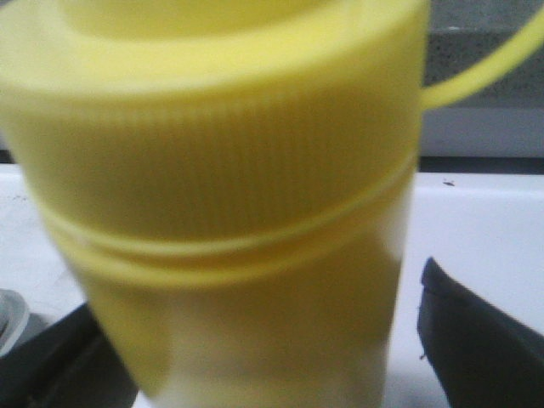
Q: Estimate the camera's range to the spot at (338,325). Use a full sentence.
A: Looking through the camera, the spot at (338,325) is about 131 mm away.
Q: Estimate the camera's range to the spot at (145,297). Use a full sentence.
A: Looking through the camera, the spot at (145,297) is about 115 mm away.
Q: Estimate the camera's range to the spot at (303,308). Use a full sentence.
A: Looking through the camera, the spot at (303,308) is about 123 mm away.
